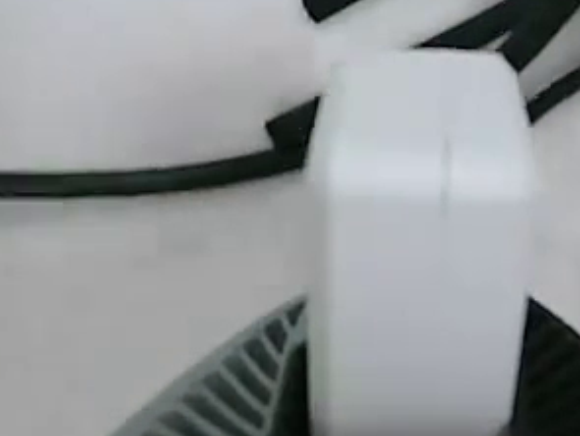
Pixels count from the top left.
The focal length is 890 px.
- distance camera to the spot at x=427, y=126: 9.3cm
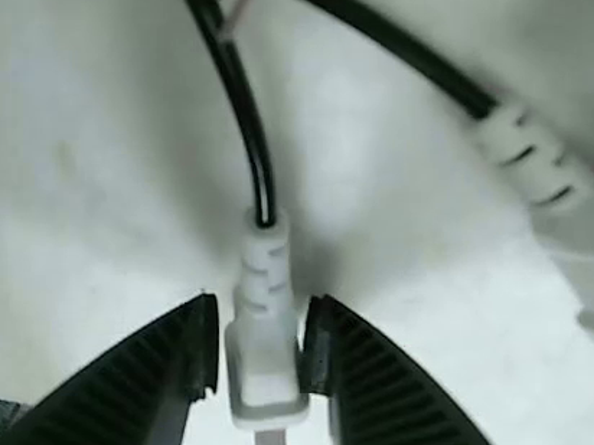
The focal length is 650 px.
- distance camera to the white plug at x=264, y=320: 11.6cm
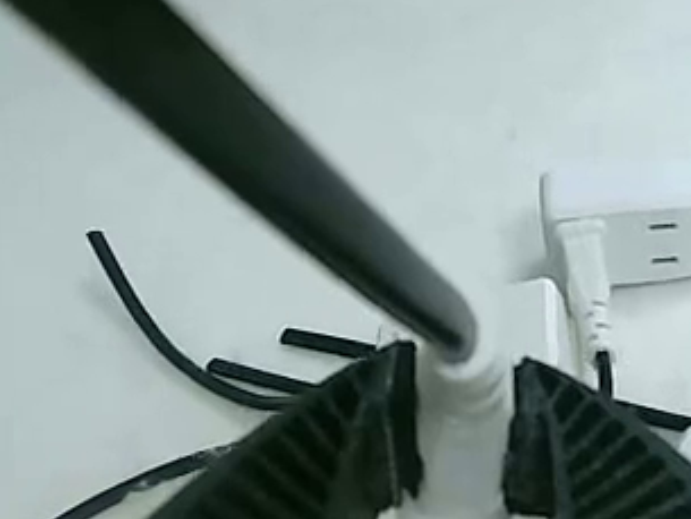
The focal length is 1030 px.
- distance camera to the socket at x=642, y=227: 26.0cm
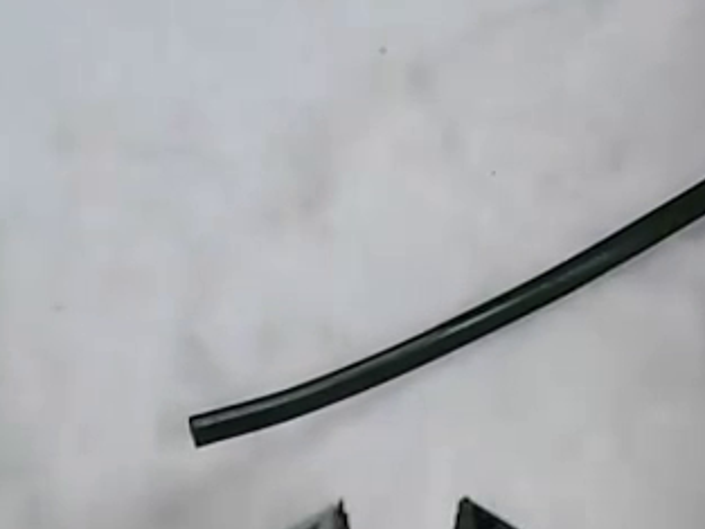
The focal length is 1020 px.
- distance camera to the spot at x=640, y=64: 16.4cm
